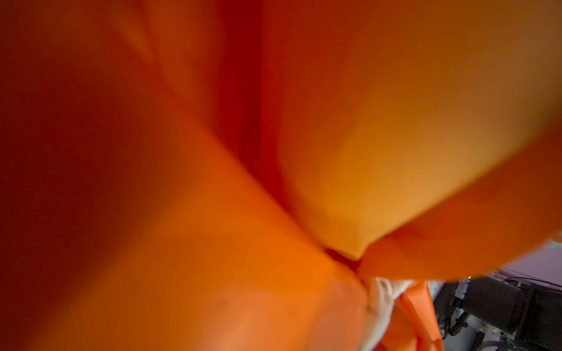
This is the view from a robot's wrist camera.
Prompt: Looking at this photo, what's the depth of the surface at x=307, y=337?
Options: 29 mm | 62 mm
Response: 62 mm

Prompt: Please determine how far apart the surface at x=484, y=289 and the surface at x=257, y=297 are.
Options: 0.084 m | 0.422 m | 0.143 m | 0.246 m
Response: 0.422 m

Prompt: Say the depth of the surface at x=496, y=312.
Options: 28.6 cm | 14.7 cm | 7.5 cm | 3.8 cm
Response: 28.6 cm

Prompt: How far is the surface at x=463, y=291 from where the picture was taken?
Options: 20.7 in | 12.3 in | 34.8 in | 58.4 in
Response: 12.3 in

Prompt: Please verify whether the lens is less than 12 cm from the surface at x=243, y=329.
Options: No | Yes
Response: Yes

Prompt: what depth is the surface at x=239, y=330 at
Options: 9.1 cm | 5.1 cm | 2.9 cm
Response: 5.1 cm

